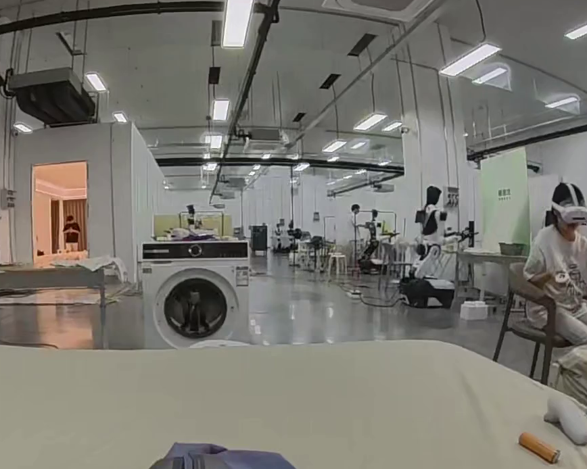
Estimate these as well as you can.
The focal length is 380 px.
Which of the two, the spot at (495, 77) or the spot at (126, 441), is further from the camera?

the spot at (495, 77)

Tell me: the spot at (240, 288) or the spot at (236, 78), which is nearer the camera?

the spot at (240, 288)

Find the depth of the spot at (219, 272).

about 2.03 m

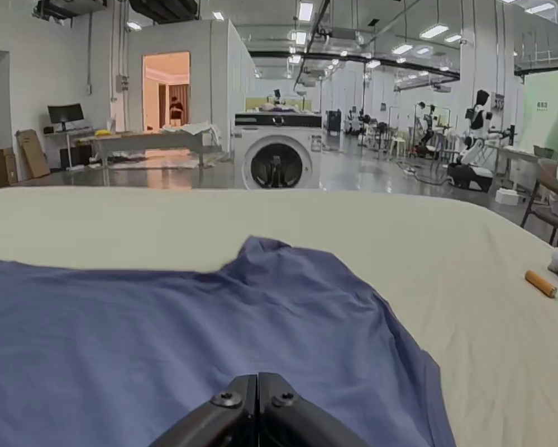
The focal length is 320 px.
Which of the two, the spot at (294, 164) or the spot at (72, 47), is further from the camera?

the spot at (72, 47)

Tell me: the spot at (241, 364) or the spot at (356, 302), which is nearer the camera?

the spot at (241, 364)

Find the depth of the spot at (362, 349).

about 0.32 m

